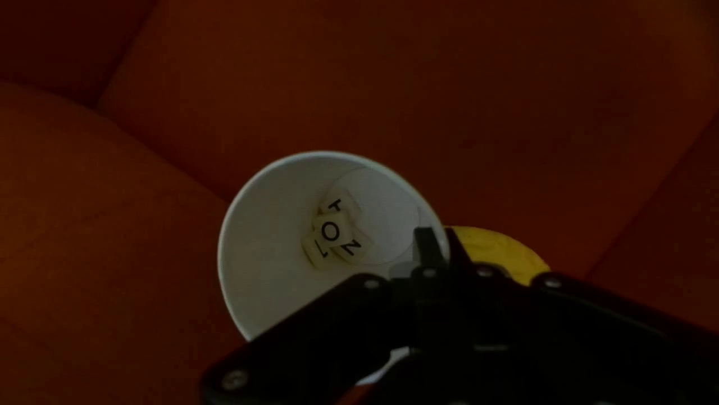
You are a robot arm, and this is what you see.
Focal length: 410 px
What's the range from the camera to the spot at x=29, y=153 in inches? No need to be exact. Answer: 12
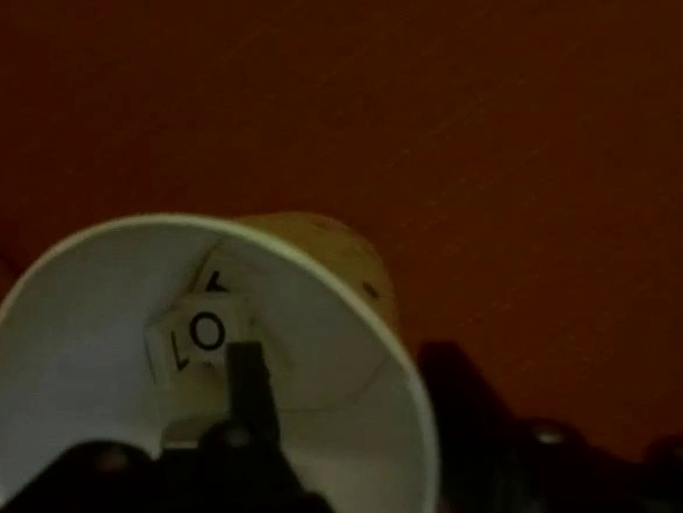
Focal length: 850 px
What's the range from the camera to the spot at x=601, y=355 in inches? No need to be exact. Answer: 11
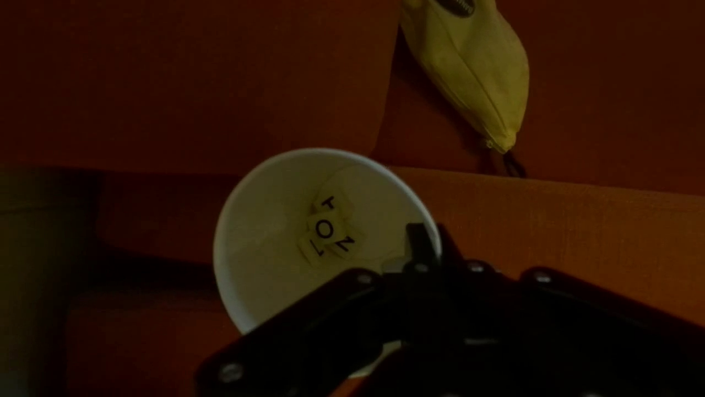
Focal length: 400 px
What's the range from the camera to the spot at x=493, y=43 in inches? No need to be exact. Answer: 15
